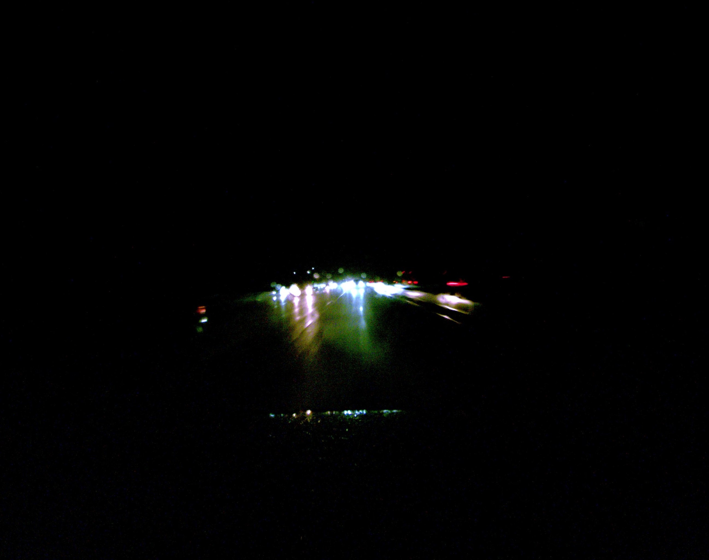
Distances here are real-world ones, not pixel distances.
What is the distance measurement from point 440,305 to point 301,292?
1069 inches

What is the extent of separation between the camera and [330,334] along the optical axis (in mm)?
7760

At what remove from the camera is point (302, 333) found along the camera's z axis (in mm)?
8174

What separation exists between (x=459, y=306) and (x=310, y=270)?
2932 cm

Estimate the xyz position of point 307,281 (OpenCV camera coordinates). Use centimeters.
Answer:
(-681, -21, 3514)

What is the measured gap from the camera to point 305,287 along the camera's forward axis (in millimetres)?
35172

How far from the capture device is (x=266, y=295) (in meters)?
48.4

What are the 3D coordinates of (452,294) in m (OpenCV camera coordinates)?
(5.28, 0.63, 13.55)

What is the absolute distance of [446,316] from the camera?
29.9 feet

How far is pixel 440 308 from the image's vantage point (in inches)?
401

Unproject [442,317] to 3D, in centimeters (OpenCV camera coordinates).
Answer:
(330, 133, 948)

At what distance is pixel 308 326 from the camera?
960cm

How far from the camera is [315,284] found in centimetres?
3824

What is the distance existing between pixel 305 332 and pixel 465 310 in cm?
528

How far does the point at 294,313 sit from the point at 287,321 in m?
2.50

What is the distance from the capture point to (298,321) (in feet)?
35.6
